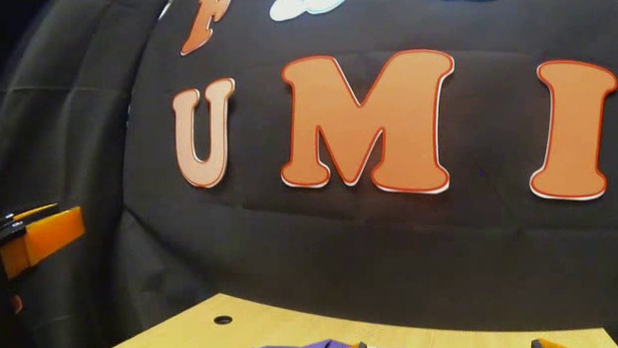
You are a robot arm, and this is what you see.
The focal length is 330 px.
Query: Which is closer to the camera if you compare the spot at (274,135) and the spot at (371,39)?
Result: The spot at (371,39).
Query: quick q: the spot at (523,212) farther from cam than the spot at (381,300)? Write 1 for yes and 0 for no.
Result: 0
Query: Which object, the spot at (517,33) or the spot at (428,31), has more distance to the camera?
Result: I think the spot at (428,31).
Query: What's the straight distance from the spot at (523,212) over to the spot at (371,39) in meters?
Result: Looks like 0.487 meters.
